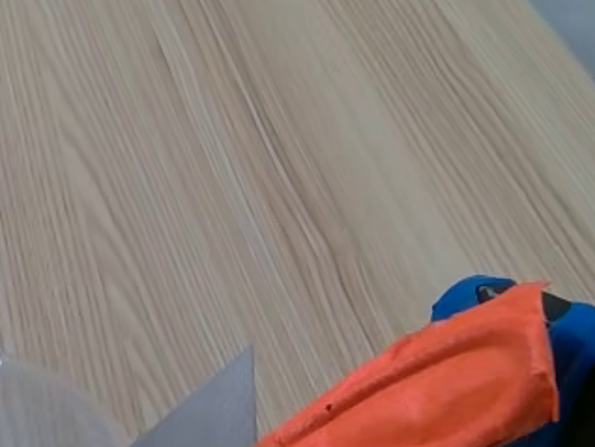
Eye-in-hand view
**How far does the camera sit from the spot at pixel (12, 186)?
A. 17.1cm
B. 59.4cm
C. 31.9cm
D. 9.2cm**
C. 31.9cm

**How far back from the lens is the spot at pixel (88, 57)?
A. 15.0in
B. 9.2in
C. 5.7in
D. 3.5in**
A. 15.0in

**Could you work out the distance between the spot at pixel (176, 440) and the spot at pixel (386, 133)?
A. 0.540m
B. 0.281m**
B. 0.281m

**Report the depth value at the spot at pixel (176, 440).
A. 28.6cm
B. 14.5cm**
B. 14.5cm

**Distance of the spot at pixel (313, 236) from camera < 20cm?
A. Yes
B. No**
B. No

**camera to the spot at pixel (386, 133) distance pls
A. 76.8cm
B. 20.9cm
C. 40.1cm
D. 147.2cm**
C. 40.1cm

